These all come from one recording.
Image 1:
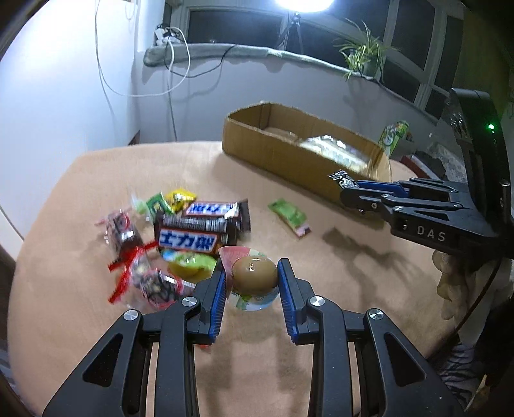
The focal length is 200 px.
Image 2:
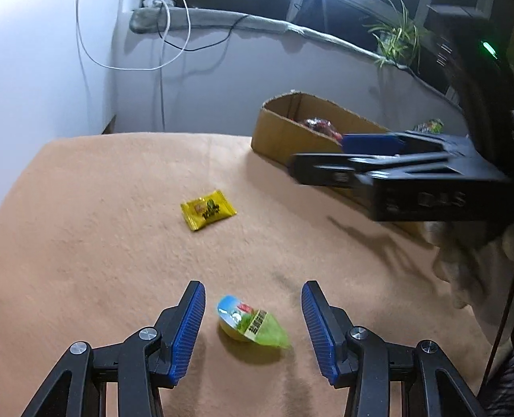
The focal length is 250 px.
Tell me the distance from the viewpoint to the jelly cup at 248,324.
13.1 cm

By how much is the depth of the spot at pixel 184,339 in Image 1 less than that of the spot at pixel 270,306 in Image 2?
11.3 cm

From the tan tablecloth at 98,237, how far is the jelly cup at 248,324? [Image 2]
14.2 cm

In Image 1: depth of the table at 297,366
12.0 cm

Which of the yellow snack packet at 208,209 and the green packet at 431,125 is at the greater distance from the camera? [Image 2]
the green packet

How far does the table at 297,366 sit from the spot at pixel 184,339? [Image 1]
11.9 cm

